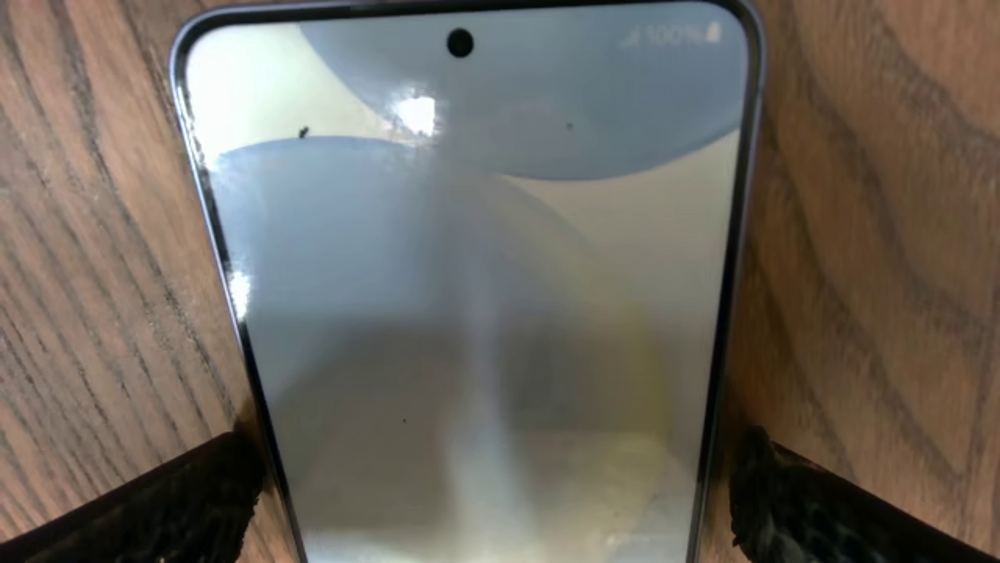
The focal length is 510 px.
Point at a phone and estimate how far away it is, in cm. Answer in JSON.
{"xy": [471, 161], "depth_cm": 6.9}
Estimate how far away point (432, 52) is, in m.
0.064
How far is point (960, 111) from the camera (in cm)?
7.5
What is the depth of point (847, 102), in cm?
7.5
